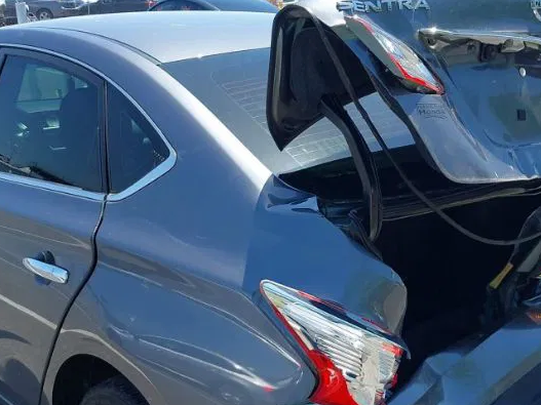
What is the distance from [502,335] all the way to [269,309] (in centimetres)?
81

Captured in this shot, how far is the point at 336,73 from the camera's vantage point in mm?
2306

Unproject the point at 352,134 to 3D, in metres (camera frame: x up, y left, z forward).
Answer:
(0.18, -0.22, 2.24)

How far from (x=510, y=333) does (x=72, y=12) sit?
32557 mm

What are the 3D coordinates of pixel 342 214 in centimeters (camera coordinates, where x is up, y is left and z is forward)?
(-3, -19, 224)

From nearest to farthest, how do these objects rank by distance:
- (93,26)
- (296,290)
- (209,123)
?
1. (296,290)
2. (209,123)
3. (93,26)

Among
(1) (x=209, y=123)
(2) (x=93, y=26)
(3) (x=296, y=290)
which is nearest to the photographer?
(3) (x=296, y=290)

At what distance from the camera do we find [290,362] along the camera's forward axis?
198 cm

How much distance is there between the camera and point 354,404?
1972 millimetres

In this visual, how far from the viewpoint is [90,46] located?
113 inches

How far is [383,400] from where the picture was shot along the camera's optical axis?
6.68 feet

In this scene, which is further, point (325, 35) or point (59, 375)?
point (59, 375)

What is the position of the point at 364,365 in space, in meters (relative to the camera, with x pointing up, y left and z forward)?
(-0.40, -0.23, 2.00)

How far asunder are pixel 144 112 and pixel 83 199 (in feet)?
1.15

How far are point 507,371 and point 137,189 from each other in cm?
120

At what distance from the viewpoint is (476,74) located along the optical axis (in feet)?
7.18

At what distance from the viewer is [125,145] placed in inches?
102

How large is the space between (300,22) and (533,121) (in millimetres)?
678

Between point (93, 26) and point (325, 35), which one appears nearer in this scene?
point (325, 35)

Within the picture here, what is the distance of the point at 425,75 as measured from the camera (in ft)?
6.81

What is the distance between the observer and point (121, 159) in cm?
260

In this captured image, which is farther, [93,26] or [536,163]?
[93,26]

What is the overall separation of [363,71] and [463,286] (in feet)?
3.28
